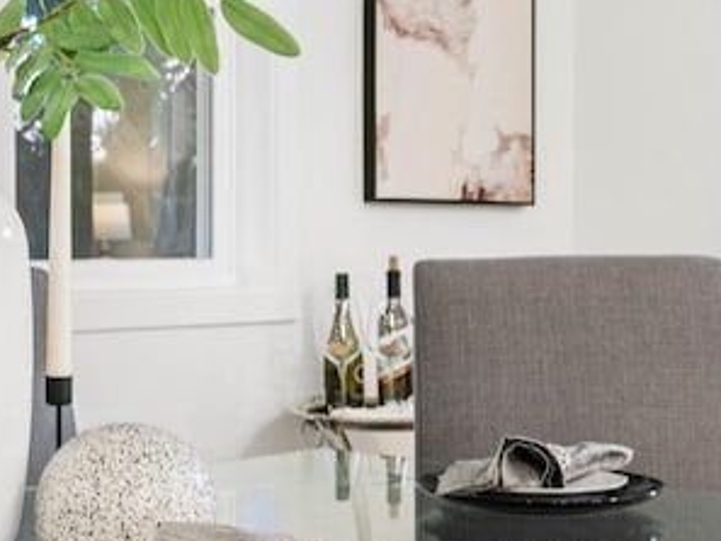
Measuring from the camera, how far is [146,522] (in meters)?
1.05

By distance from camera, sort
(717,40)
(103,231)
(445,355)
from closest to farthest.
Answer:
(445,355)
(103,231)
(717,40)

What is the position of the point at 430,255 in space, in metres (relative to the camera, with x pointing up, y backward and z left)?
(0.03, -3.41, -0.17)

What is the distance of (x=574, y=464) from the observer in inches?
58.8

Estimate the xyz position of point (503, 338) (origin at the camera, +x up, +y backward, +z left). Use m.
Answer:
(-0.09, -1.94, -0.19)

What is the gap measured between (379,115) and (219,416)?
80 cm

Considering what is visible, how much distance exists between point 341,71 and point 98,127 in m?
0.63

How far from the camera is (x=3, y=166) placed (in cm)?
259

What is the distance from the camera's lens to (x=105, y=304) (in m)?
2.70

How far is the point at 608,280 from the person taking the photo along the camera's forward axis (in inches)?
77.7

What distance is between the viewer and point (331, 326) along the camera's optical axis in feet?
10.3

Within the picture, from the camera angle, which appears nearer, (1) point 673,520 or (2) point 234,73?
(1) point 673,520

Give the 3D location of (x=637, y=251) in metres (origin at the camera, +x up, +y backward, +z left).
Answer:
(0.05, -3.68, -0.70)

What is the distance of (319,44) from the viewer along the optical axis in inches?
124

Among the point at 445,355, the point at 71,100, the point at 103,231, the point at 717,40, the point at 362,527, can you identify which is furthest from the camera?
the point at 717,40

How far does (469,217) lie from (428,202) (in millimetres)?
194

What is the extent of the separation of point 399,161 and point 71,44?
223cm

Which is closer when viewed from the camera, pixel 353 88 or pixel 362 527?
pixel 362 527

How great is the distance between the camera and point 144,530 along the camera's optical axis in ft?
3.44

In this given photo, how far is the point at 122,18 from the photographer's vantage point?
1.04m

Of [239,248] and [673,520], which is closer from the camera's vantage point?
[673,520]

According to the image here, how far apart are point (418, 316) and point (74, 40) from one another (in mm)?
989

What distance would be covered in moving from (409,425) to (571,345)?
0.84 metres
